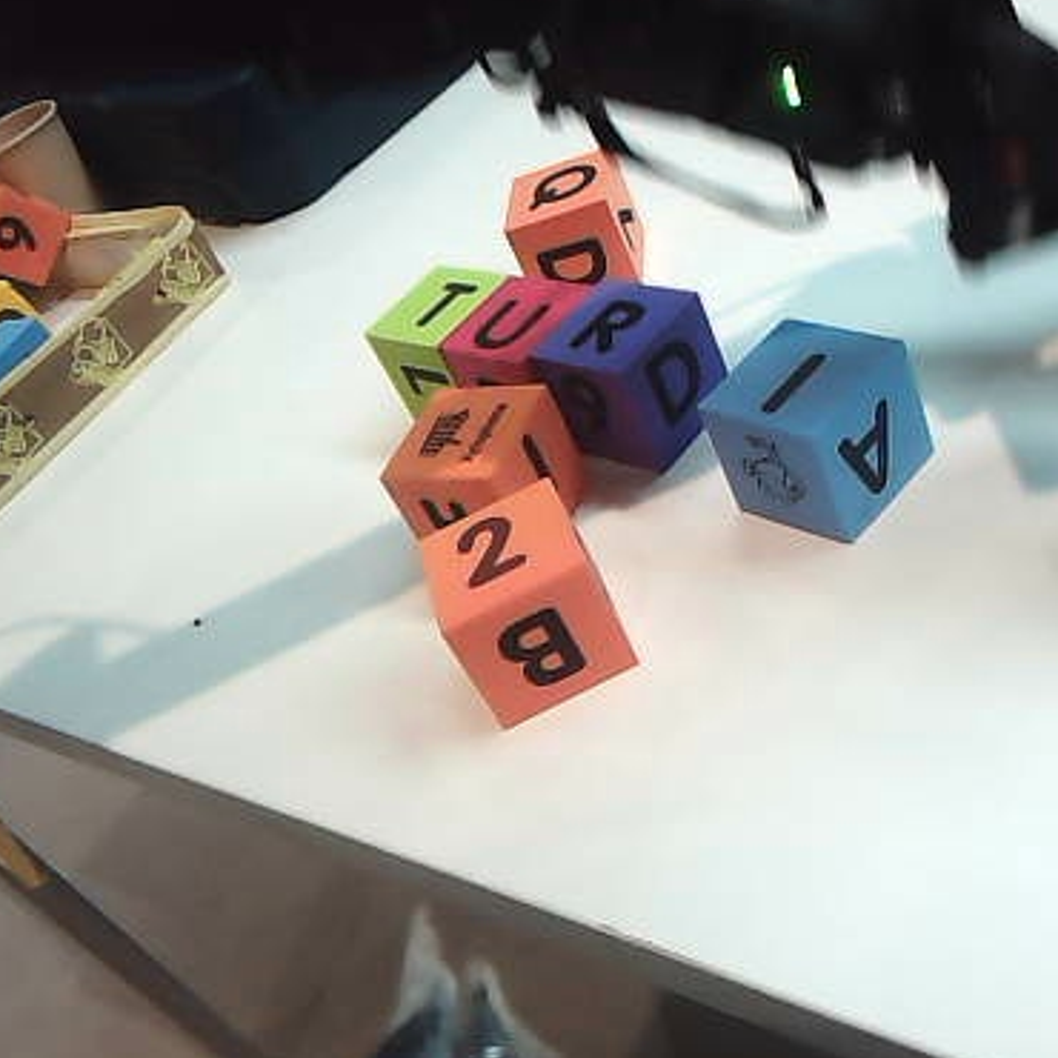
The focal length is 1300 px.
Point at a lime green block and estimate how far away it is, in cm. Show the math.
Pixel: (433, 324)
Edge pixels: (386, 375), (499, 273)
Size in pixels = √((499 − 386)² + (375 − 273)²) = 152 px
Actual size ≈ 6.7 cm
Distance from the camera = focal length × actual size ÷ size in pixels = 1300 × 6.7 ÷ 152 = 57.3 cm
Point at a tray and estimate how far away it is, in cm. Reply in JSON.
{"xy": [50, 376], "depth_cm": 70.4}
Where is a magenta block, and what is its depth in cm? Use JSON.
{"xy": [513, 330], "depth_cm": 52.1}
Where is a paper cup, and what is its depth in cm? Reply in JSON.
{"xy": [21, 147], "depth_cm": 85.7}
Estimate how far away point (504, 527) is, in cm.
42.7
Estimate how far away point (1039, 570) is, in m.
0.396
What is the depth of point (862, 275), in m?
0.545
